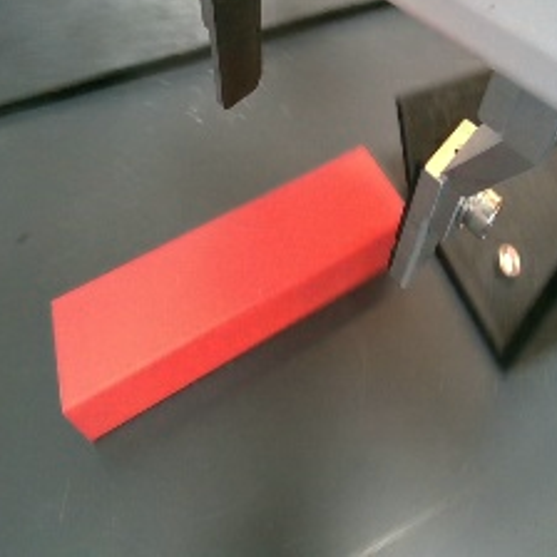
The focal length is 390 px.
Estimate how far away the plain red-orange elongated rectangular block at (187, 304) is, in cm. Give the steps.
Real size ~ 15.0 cm
Endpoints: (59, 378), (392, 188)
Size in the image = sqrt((392 - 59)**2 + (378 - 188)**2) = 383 px
Depth = focal length * real size / size in the image = 390 * 15.0 / 383 = 15.3 cm
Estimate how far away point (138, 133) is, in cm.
24.6
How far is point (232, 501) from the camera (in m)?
0.144
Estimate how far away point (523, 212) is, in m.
0.199
